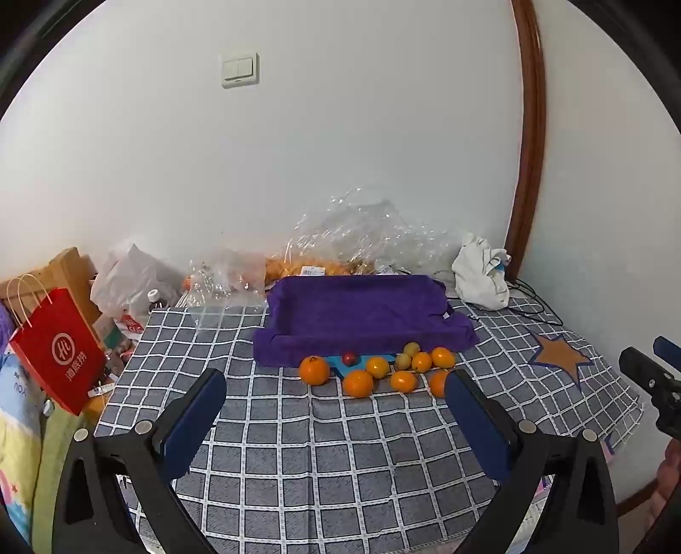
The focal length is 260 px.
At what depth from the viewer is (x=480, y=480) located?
21.4cm

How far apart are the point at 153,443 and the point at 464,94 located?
823mm

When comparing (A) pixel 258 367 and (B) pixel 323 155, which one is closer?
(A) pixel 258 367

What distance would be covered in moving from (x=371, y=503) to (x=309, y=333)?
29.9 cm

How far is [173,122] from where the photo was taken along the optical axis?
1.489 ft

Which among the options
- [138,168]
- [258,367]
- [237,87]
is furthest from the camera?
[138,168]

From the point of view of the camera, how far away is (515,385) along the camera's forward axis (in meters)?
0.330

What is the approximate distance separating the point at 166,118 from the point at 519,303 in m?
1.023

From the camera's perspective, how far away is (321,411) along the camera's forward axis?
1.036ft

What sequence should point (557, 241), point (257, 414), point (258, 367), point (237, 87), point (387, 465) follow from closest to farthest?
point (387, 465)
point (257, 414)
point (258, 367)
point (237, 87)
point (557, 241)

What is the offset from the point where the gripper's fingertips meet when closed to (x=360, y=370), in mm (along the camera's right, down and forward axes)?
(33, 69, 218)

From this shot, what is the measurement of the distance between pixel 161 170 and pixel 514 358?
906 millimetres

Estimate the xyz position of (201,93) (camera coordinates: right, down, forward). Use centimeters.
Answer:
(-33.0, -48.7, 42.7)

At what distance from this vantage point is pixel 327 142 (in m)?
0.548

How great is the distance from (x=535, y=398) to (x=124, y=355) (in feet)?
3.226

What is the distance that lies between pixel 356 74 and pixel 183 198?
0.536 m

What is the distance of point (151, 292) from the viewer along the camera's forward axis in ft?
1.696

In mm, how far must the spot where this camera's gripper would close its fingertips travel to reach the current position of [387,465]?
205

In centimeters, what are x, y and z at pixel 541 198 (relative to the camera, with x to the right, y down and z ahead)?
(61.7, -29.1, 57.0)

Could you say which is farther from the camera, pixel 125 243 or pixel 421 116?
pixel 125 243

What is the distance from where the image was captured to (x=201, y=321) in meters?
0.464

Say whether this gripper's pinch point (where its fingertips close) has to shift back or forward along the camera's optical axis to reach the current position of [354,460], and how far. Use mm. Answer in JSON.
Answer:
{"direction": "forward", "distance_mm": 124}

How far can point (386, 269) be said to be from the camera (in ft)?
2.027

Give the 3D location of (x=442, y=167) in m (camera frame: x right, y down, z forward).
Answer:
(0.280, -0.340, 0.599)

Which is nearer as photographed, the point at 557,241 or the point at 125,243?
the point at 557,241

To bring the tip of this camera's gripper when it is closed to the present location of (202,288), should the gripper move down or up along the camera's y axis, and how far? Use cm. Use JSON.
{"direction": "up", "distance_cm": 4.7}

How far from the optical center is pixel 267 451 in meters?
0.257
